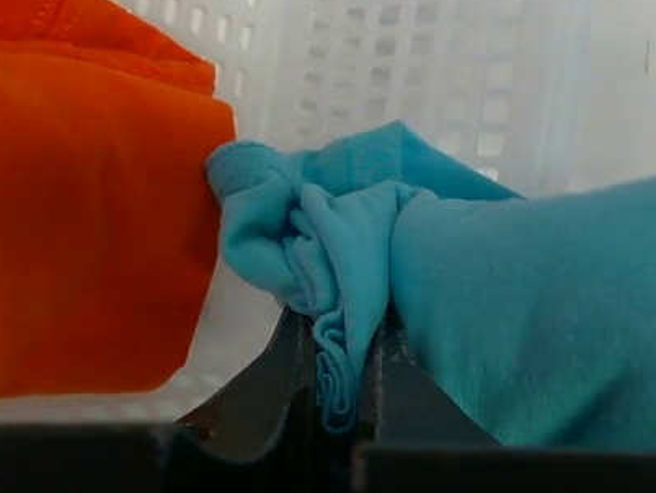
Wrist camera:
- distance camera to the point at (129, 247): 0.18 meters
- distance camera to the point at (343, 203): 0.14 meters
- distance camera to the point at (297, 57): 0.24 meters
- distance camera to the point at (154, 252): 0.18 meters
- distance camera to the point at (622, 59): 0.40 meters
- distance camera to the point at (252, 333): 0.25 meters
